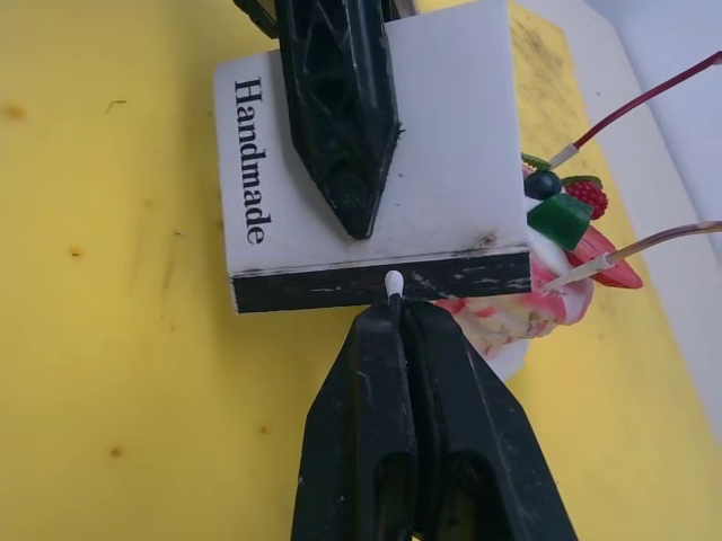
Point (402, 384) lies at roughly 68 millimeters from the camera.
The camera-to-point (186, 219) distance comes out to 173 millimeters.
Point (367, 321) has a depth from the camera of 82 millimeters.
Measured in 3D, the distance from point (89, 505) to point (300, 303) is 84 millimeters.
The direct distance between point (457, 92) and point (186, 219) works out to 113 millimeters.
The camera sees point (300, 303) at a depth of 129 millimeters.
